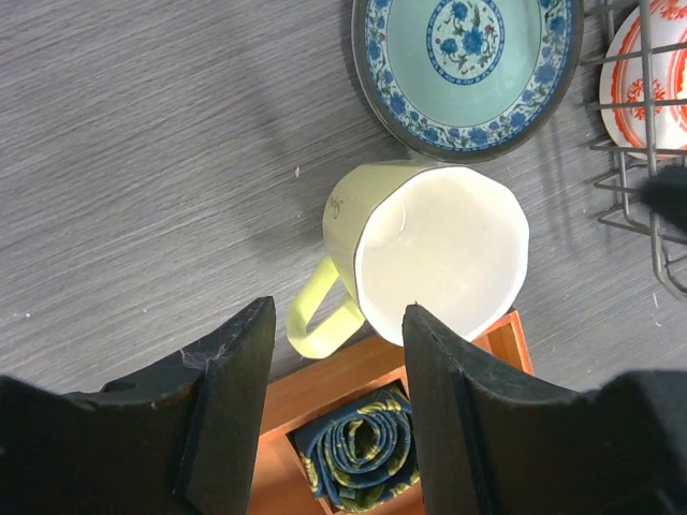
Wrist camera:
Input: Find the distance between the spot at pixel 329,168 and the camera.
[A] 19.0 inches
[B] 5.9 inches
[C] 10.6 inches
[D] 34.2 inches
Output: [C] 10.6 inches
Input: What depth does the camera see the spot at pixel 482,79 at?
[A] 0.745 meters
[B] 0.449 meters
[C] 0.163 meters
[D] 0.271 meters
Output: [D] 0.271 meters
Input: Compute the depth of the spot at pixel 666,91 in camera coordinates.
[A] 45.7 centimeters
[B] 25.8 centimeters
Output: [B] 25.8 centimeters
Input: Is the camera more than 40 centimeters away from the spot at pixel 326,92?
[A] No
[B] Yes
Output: [A] No
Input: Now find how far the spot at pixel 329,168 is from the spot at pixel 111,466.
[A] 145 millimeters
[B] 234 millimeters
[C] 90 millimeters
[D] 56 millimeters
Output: [B] 234 millimeters
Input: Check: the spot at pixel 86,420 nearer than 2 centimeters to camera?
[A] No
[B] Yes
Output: [A] No
